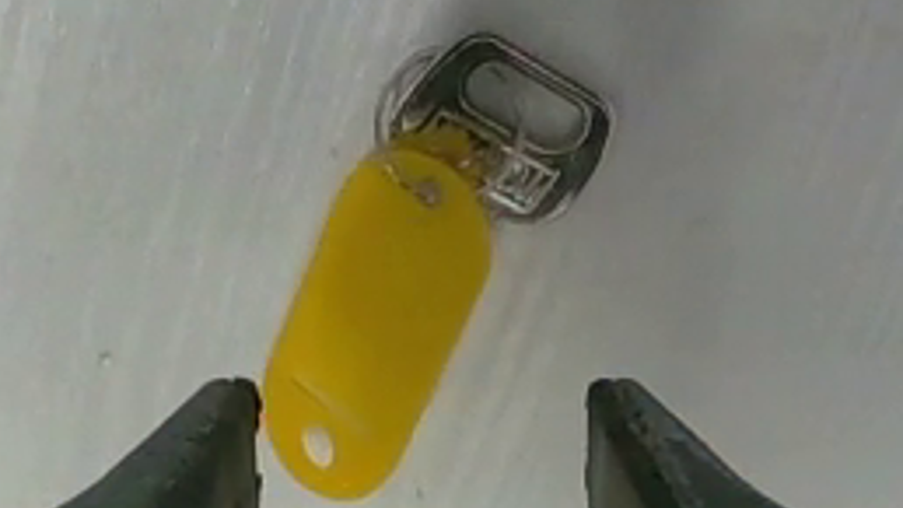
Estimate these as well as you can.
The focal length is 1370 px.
Please work out how wide the yellow-tagged key at <397, 271> is. In meters, please. Return JSON.

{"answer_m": 0.020}

The yellow-tagged key at <397, 271> — real length (meters)? Return JSON.

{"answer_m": 0.059}

